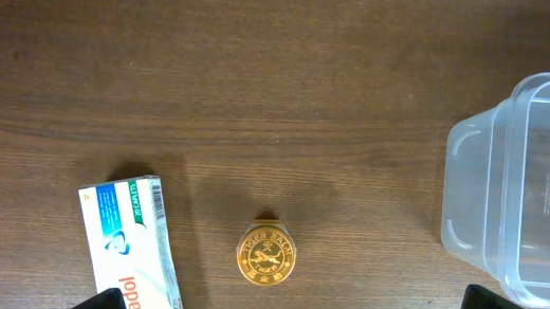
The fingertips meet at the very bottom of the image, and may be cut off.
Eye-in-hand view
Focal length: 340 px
Given the gripper's current pointing direction, how far ahead of the fingertips is the container at [539, 207]? Tell me briefly. 7.3 inches or so.
Left or right: where is the container at [539, 207] relative to the jaws? Answer in a sentence. The answer is right.
